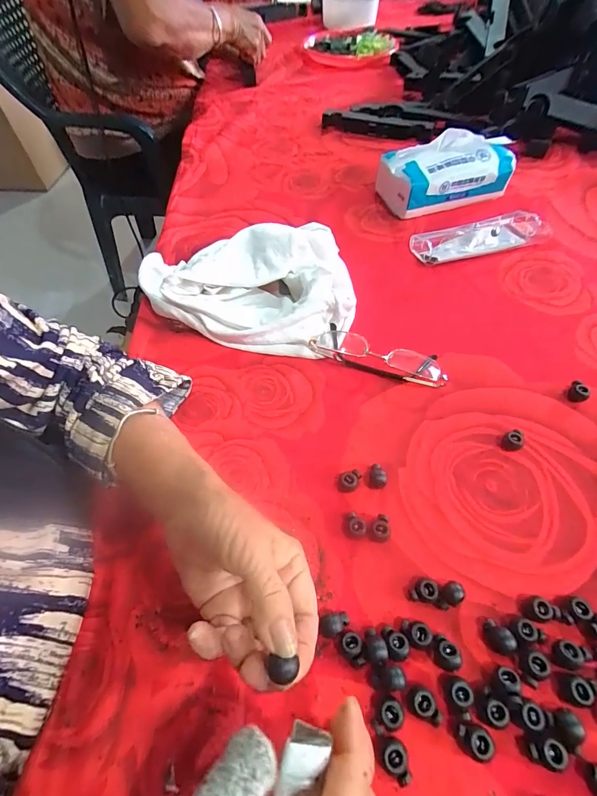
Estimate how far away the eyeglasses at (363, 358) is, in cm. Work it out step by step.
Endpoints: (311, 339), (446, 383)
True span ≈ 14.0 cm
Apparent span = √((446 - 311)² + (383 - 339)²) = 142 px
Focal length ≈ 370 px
Depth = focal length · true span / apparent span = 370 · 14.0 / 142 = 36.5 cm
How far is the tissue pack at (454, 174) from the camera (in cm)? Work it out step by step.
Endpoints: (374, 189), (514, 154)
True span ≈ 19.6 cm
Apparent span = √((514 - 374)² + (189 - 154)²) = 144 px
Depth = focal length · true span / apparent span = 370 · 19.6 / 144 = 50.4 cm
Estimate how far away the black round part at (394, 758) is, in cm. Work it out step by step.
Endpoints: (391, 736), (399, 786)
True span ≈ 2.7 cm
Apparent span = √((399 - 391)² + (786 - 736)²) = 51 px
Depth = focal length · true span / apparent span = 370 · 2.7 / 51 = 19.6 cm
